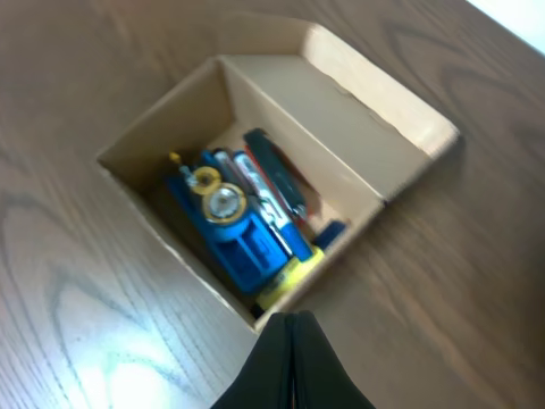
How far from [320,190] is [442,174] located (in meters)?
0.135

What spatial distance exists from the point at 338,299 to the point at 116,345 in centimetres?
21.5

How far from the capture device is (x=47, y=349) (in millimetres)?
358

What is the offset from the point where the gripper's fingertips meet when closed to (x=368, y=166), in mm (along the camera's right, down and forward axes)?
(74, -66, 202)

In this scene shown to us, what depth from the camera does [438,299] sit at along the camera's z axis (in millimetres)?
345

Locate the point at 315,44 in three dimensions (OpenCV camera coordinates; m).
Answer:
(0.049, -0.180, 0.411)

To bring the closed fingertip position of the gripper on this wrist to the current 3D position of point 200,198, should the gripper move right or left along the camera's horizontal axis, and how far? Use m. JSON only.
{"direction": "left", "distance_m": 0.073}

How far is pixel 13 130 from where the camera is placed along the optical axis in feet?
1.432

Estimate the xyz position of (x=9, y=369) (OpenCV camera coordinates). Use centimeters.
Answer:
(-24.4, 15.4, 35.5)

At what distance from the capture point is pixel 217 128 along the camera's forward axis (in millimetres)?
403

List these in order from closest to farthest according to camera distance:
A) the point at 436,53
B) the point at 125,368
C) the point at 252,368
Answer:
the point at 252,368
the point at 125,368
the point at 436,53

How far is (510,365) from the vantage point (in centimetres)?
32.3

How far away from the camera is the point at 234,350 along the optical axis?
1.133 ft

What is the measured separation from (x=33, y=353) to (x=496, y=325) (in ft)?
1.437

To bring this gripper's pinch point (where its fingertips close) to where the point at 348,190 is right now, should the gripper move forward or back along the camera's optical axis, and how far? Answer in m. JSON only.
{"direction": "forward", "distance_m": 0.221}

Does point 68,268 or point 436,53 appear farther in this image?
point 436,53

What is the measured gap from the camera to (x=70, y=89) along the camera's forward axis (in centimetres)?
44.9

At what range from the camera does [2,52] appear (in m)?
0.472

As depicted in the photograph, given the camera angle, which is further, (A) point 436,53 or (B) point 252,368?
(A) point 436,53

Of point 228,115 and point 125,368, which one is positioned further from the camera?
point 228,115

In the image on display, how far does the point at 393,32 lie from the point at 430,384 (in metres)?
0.394

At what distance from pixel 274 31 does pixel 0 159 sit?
0.335m

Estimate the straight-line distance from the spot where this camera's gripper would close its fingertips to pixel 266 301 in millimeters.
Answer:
248

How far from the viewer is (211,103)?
14.28 inches

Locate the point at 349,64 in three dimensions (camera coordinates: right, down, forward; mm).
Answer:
(84, -153, 396)

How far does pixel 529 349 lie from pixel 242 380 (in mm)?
373

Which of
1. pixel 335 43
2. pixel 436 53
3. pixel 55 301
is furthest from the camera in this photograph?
pixel 436 53
